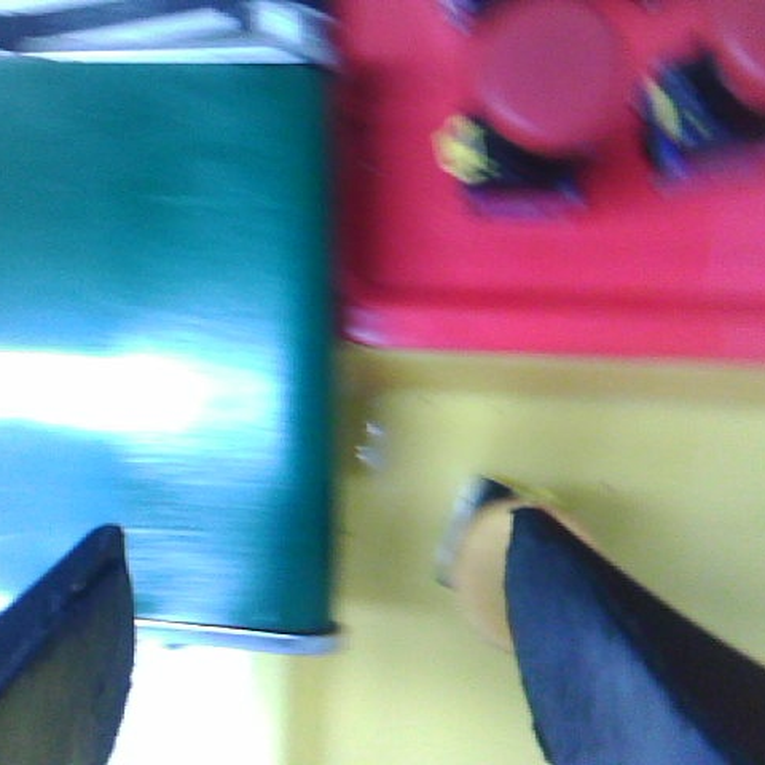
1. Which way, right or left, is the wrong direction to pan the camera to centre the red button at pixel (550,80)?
left
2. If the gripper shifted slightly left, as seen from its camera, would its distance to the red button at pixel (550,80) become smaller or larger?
larger
